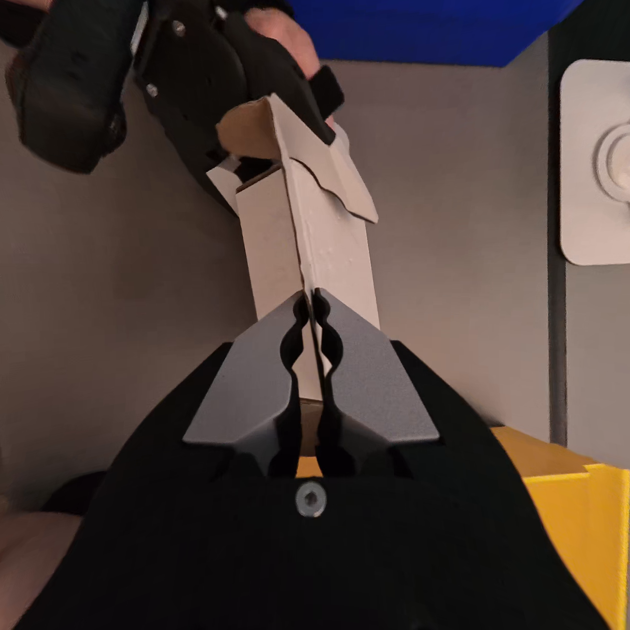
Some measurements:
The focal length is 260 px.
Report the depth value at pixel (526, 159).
297mm.

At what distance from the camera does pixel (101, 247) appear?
249mm.

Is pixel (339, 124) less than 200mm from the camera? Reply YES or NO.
NO.

